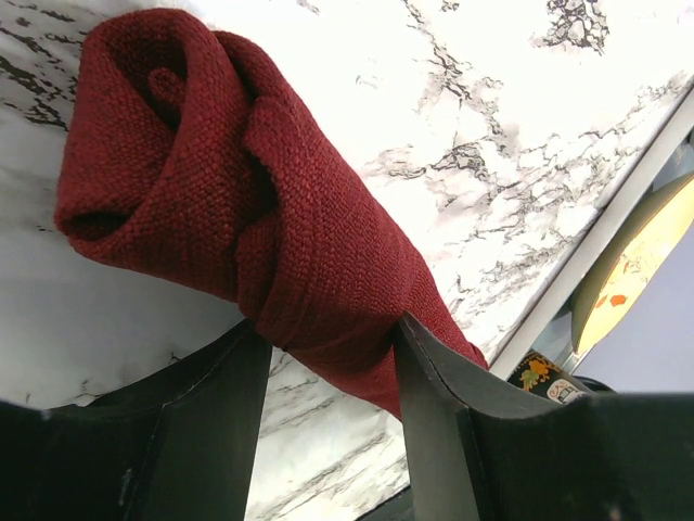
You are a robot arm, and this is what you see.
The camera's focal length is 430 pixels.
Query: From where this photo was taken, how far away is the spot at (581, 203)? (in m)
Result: ~0.308 metres
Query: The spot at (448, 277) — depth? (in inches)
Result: ~9.1 inches
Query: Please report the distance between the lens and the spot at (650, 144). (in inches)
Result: ~13.3 inches
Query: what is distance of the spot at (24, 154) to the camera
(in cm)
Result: ~8.3 centimetres
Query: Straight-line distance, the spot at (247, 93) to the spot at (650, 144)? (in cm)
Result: ~37.0 centimetres
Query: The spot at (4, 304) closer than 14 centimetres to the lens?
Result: yes
